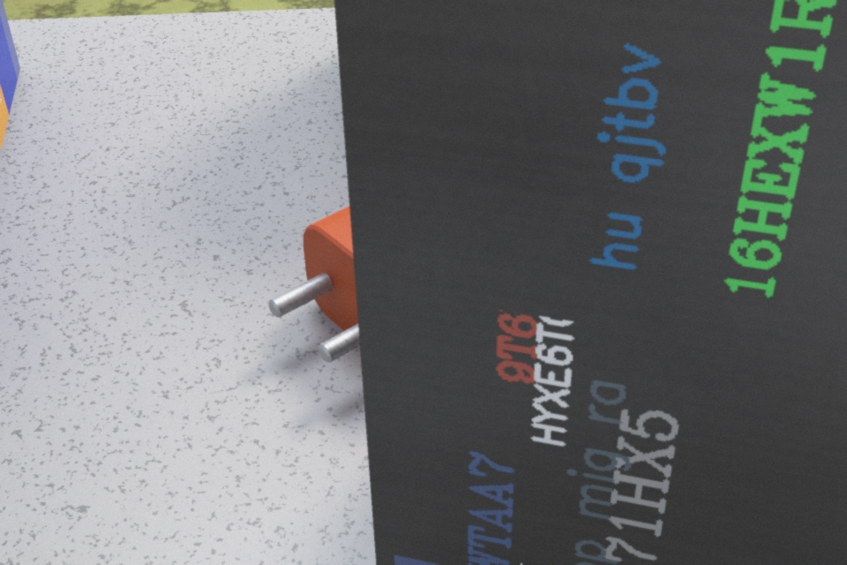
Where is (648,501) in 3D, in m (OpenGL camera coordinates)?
(0.034, -0.033, -0.180)

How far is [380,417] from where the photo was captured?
0.185 m

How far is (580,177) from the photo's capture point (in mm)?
147

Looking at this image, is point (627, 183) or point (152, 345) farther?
point (152, 345)

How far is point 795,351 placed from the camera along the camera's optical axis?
155 millimetres

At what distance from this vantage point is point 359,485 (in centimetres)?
24.0

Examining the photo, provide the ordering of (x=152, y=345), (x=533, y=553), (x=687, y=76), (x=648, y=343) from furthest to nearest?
(x=152, y=345), (x=533, y=553), (x=648, y=343), (x=687, y=76)

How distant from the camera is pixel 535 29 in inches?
5.36

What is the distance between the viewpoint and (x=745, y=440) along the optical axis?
16.7cm

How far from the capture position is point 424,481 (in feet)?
0.628

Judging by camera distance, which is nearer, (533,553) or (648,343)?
(648,343)

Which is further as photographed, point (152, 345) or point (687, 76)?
point (152, 345)

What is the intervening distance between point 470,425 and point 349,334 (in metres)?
0.076

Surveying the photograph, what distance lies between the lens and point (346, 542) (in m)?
0.229

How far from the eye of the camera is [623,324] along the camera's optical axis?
0.525 feet

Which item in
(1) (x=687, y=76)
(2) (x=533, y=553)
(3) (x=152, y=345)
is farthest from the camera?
(3) (x=152, y=345)

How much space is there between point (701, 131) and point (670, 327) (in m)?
0.030

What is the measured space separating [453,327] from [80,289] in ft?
0.490

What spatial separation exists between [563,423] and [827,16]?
0.072m

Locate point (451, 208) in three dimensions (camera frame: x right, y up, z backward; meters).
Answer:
(0.004, 0.010, -0.155)

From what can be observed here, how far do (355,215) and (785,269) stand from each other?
5.6 centimetres

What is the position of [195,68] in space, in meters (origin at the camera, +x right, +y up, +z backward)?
(-0.071, 0.067, -0.372)
